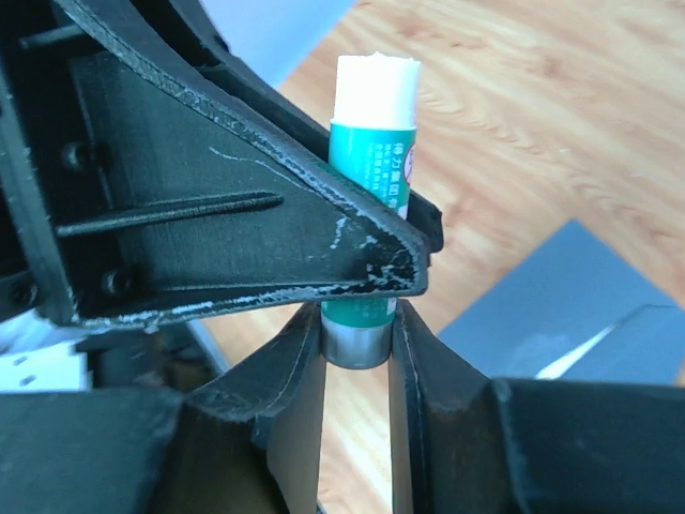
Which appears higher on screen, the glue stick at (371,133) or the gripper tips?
the glue stick at (371,133)
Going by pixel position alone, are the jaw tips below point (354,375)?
no
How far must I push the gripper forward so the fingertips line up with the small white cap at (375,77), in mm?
around 7 mm
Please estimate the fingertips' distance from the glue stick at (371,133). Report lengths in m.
around 0.068 m
